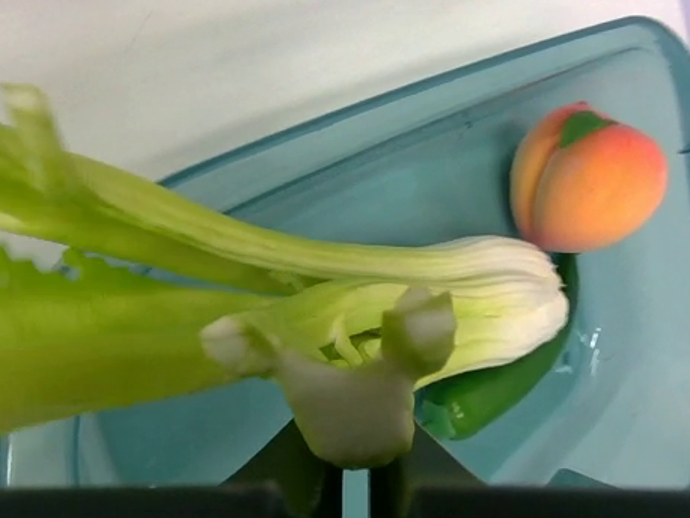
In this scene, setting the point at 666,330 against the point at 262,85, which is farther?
the point at 666,330

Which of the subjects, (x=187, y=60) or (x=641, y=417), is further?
(x=641, y=417)

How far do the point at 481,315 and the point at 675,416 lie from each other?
19.5 centimetres

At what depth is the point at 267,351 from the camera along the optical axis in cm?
8.7

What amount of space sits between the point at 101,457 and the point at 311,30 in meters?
0.194

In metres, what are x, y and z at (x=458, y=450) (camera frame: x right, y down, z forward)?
(0.062, 0.105, 0.315)

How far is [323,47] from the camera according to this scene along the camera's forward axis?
269 millimetres

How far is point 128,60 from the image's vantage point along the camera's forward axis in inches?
8.64

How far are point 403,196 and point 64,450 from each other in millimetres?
185

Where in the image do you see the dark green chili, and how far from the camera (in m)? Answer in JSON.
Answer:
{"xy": [493, 390], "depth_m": 0.293}

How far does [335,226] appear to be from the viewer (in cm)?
27.1

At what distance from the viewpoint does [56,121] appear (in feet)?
0.672

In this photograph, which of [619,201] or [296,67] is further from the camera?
[619,201]

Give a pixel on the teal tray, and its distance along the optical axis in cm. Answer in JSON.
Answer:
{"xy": [628, 375], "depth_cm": 37.5}

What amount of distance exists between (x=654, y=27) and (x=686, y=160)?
8.1 centimetres

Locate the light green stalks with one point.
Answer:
[252, 262]

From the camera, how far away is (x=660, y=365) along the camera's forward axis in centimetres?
36.3

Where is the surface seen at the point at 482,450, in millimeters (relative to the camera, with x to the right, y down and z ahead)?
(79, 110, 328)

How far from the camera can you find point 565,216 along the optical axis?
11.83 inches

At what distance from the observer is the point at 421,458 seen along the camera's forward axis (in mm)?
86
